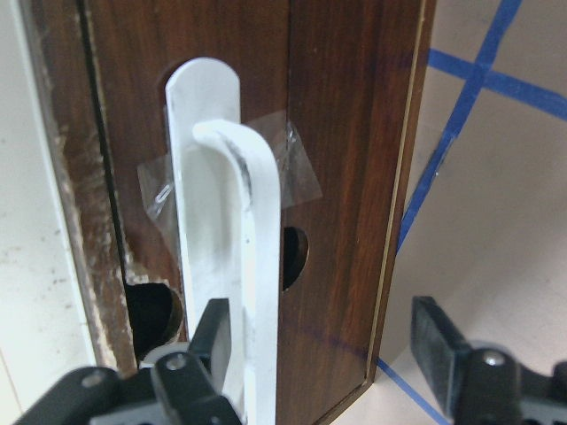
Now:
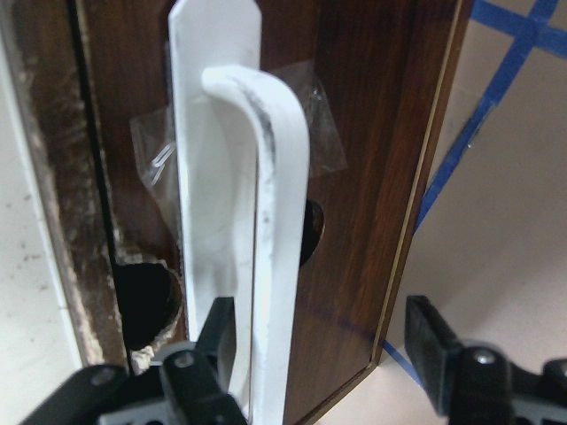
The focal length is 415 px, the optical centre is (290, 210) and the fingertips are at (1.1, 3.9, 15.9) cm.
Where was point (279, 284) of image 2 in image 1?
[263, 296]
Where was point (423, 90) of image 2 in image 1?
[390, 127]
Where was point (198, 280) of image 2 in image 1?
[196, 297]
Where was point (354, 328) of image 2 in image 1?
[346, 344]
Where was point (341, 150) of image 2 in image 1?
[316, 182]
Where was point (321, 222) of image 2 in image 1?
[306, 246]
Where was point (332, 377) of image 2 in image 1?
[328, 393]
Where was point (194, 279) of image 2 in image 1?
[192, 296]
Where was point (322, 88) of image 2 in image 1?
[296, 132]
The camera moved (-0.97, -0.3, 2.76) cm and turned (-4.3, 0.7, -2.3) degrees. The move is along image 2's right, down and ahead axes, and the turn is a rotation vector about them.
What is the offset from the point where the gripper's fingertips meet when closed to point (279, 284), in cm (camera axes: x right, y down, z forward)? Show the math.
Same point in image 1: (263, 296)
Lens distortion: small
With the camera's turn undone = (263, 296) rotated by (4.3, -0.7, 2.3) degrees = (256, 263)
Shift in x = 256 − 279 = -23 px
Pixels from centre = 256 − 290 = -34 px
Depth = (focal length × move right − pixels from centre × move ahead) ÷ shift = (415 × (-0.97) − (-34) × 2.76) ÷ (-23) = (-402.55 − (-93.84)) ÷ (-23) = -308.71 ÷ (-23) = 13.4 cm
Right of the camera = (x − centre x) × depth ÷ focal length = (279 − 290) × 13.4 ÷ 415 = -0.4 cm
Down from the camera = (y − centre y) × depth ÷ focal length = (284 − 210) × 13.4 ÷ 415 = 2.4 cm
Offset = (right, down, depth) − fingertips = (-0.4, 2.4, 13.4) − (1.1, 3.9, 15.9) = (-1.5, -1.5, -2.5) cm
Would closing now pinch that exact spot? no
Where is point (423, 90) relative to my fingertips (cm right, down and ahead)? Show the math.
Same point in image 1: (390, 127)
Lens distortion: small
With the camera's turn undone = (390, 127) rotated by (4.3, -0.7, 2.3) degrees = (390, 98)
Shift in x = 390 − 423 = -33 px
Pixels from centre = 390 − 290 = 100 px
Depth = (focal length × move right − pixels from centre × move ahead) ÷ shift = (415 × (-0.97) − 100 × 2.76) ÷ (-33) = (-402.55 − 276) ÷ (-33) = -678.55 ÷ (-33) = 20.6 cm
Right of the camera = (x − centre x) × depth ÷ focal length = (423 − 290) × 20.6 ÷ 415 = 6.6 cm
Down from the camera = (y − centre y) × depth ÷ focal length = (90 − 210) × 20.6 ÷ 415 = -6.0 cm
Offset = (right, down, depth) − fingertips = (6.6, -6.0, 20.6) − (1.1, 3.9, 15.9) = (5.5, -9.9, 4.7) cm
Would closing now pinch that exact spot? no
